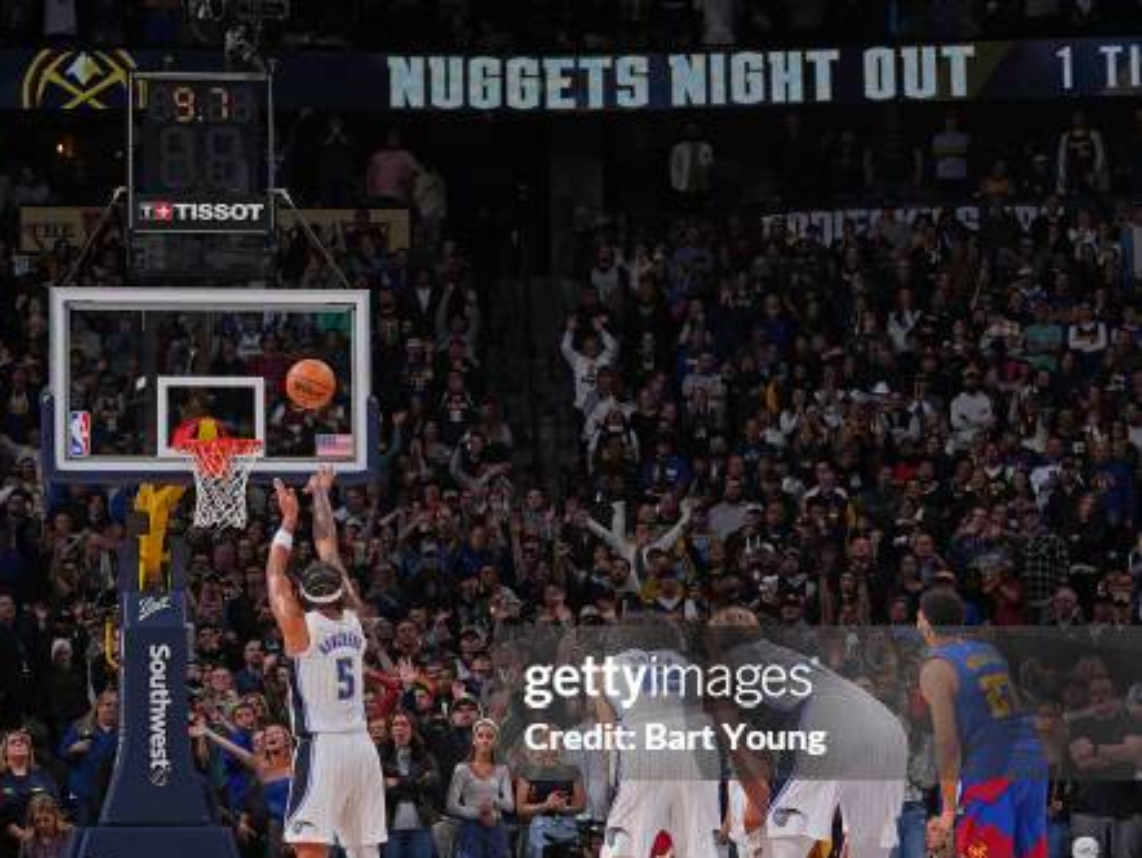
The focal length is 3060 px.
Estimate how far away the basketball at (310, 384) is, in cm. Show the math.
Edge pixels: (310, 357), (310, 411)
True size ≈ 31.9 cm
Size in the image = 411 - 357 = 54 px
Depth = focal length × true size / size in the image = 3060 × 31.9 / 54 = 1807.7 cm
